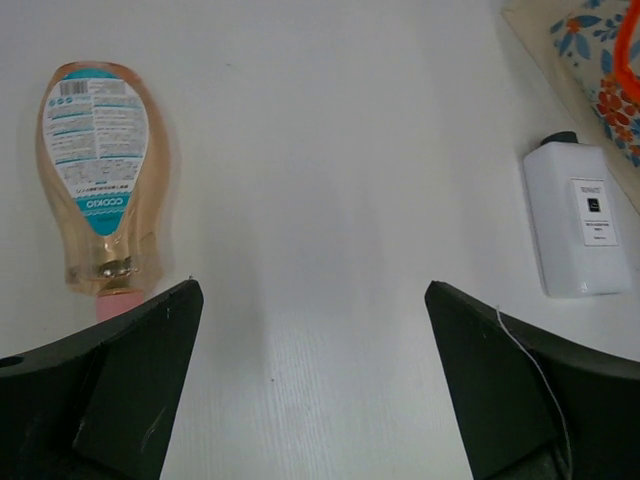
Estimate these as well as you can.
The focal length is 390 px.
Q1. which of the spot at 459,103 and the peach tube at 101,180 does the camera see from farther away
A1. That would be the spot at 459,103.

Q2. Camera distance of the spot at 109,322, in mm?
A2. 101 millimetres, roughly.

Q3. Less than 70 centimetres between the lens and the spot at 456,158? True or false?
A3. True.

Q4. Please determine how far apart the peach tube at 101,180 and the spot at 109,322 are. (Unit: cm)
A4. About 19.8 centimetres apart.

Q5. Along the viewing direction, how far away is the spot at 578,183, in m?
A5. That's 0.397 metres.

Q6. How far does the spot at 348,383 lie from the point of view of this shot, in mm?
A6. Roughly 330 millimetres from the viewpoint.

